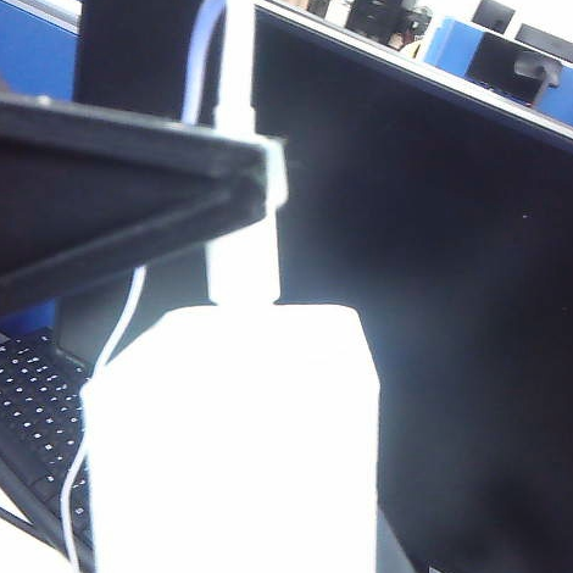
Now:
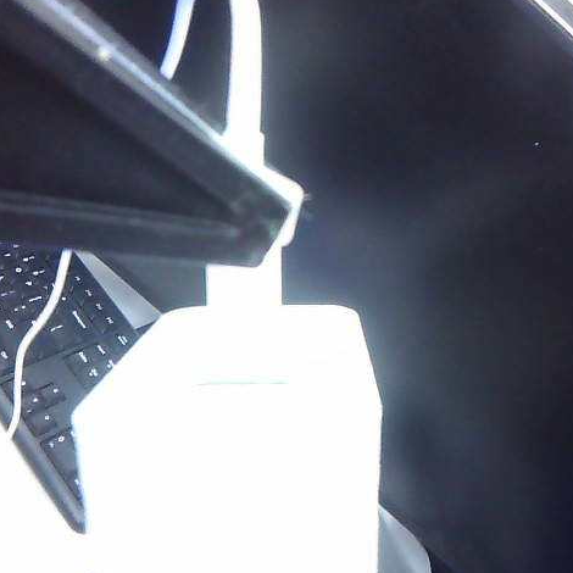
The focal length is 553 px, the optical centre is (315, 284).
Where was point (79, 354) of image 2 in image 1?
hidden
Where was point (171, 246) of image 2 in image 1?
moved
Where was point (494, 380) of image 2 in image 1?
[555, 435]
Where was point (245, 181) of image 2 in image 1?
moved
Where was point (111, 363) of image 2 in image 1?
hidden
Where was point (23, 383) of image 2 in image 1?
hidden
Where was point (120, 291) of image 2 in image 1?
hidden
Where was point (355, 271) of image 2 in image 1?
[385, 361]
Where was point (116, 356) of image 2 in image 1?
hidden
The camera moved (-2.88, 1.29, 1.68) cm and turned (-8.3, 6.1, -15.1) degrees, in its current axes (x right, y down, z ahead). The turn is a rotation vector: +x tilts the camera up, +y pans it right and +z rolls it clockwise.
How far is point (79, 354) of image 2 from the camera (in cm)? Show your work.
In image 1: hidden, so can't triangulate
Depth ≈ 53.7 cm
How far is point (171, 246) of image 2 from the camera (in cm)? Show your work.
In image 1: it moved, so can't triangulate
Depth ≈ 7.5 cm
